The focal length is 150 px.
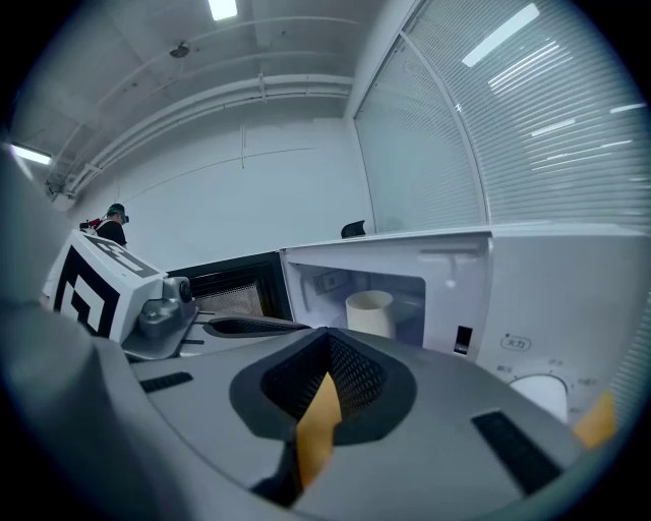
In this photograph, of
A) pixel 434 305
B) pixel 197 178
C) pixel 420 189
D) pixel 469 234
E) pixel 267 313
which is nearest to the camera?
pixel 469 234

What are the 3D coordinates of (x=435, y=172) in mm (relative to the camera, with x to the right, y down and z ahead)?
(649, -505, 743)

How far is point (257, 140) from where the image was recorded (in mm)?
1625

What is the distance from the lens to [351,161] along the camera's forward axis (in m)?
1.81

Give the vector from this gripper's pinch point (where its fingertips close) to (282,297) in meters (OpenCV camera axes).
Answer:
(-0.099, 0.043, 0.238)

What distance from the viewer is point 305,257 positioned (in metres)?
0.26

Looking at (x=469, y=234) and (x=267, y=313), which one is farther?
(x=267, y=313)

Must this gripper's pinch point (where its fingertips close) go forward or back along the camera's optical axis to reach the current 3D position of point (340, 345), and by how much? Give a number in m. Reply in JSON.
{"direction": "back", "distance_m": 0.018}

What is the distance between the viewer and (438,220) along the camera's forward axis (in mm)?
820

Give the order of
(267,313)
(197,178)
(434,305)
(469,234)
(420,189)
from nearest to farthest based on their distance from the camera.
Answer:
1. (469,234)
2. (434,305)
3. (267,313)
4. (420,189)
5. (197,178)

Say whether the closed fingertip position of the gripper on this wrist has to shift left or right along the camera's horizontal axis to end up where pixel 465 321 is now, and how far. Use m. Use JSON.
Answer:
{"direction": "right", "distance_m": 0.103}

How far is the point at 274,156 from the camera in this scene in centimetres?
167.4

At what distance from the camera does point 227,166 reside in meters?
1.58

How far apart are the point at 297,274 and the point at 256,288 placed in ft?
0.33

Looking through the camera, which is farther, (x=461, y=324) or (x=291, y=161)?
(x=291, y=161)

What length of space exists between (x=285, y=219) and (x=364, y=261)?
1722 millimetres

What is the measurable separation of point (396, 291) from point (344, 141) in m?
2.12

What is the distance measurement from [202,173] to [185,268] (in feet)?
7.08

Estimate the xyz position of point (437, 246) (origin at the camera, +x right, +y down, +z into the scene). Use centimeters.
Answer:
(7.5, -0.7, 9.1)

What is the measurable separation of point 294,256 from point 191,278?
0.692 feet

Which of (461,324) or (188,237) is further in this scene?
(188,237)

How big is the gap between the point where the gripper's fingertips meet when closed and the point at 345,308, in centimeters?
35.6

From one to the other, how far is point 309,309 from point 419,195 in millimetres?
1040

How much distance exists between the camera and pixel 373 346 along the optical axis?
0.08 metres

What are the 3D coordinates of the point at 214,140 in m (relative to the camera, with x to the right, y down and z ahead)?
(-1.542, -1.573, 1.509)

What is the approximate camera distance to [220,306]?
0.28 meters

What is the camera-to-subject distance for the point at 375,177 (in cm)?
142.3
